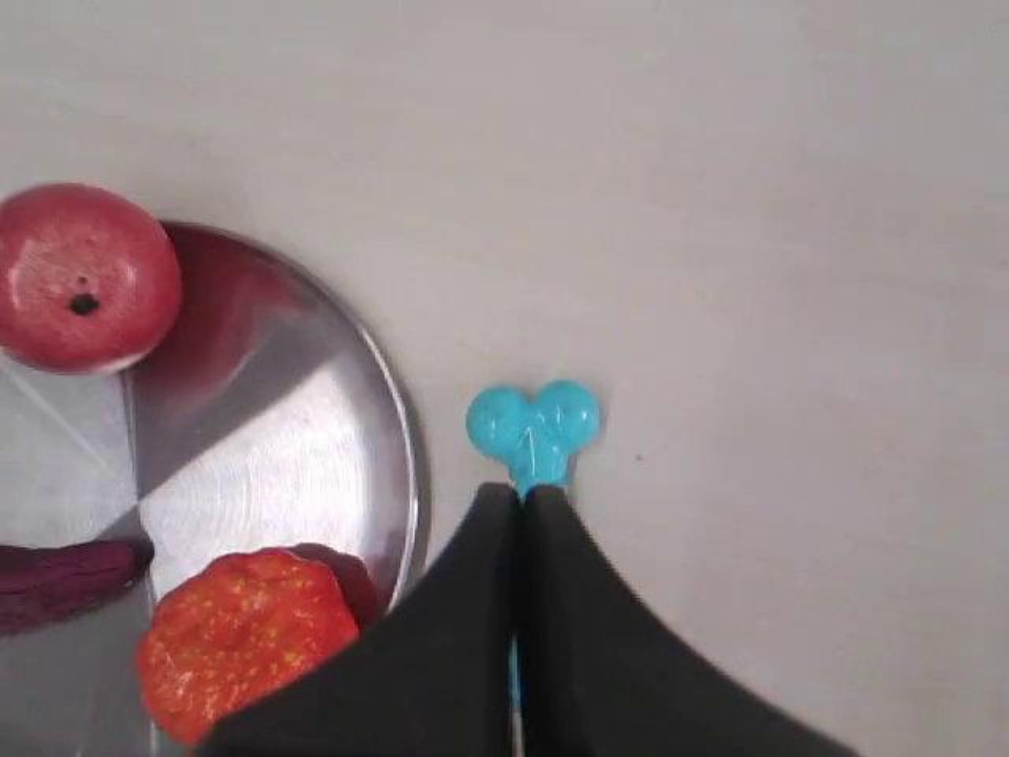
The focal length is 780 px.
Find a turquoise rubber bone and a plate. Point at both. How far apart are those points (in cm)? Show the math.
Turquoise rubber bone: at (530, 434), depth ~ 34.5 cm
Plate: at (257, 432), depth ~ 37.0 cm
Difference across the image ~ 12.9 cm
Depth difference = 37.0 - 34.5 = 2.5 cm
Distance = sqrt(difference across the image**2 + depth difference**2) = sqrt(12.9**2 + 2.5**2) = 13.1 cm
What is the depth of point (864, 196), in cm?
39.1
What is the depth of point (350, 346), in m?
0.370
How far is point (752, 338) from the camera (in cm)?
37.9
